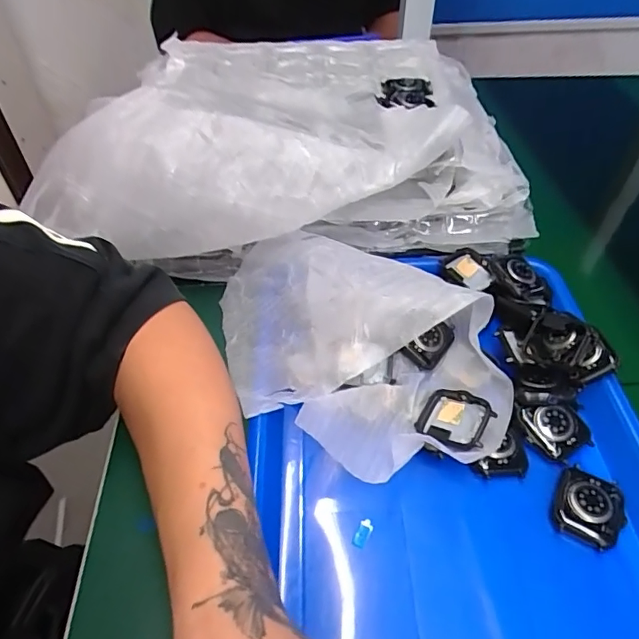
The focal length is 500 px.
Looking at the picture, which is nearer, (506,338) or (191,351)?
(191,351)

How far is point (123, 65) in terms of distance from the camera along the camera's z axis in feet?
3.757

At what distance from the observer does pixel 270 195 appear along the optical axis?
1.212 feet

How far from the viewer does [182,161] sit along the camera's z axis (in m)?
0.380

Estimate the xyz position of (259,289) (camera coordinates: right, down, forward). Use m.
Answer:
(-0.048, -0.024, 0.395)

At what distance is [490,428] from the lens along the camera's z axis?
0.318 meters

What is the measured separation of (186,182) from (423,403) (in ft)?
0.792

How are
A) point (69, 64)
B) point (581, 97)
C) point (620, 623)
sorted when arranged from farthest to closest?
point (69, 64), point (581, 97), point (620, 623)

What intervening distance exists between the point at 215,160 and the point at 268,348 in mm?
150

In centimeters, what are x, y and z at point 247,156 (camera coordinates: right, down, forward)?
(-5.5, -12.4, 37.7)

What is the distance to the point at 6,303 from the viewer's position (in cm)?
26.2

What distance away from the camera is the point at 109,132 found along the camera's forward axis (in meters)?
0.389

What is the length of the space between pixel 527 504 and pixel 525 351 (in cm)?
11.2

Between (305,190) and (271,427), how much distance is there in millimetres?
171

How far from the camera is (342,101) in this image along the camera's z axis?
0.422 m

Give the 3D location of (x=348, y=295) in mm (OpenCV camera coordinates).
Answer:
(20, -16, 344)

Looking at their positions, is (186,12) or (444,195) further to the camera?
(186,12)

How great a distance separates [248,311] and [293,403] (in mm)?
102

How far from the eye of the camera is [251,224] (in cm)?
37.7

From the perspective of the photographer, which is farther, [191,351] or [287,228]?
[287,228]

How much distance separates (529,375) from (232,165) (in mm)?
267

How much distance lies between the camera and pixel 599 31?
124.2cm

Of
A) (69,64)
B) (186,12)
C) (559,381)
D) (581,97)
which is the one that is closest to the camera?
(559,381)
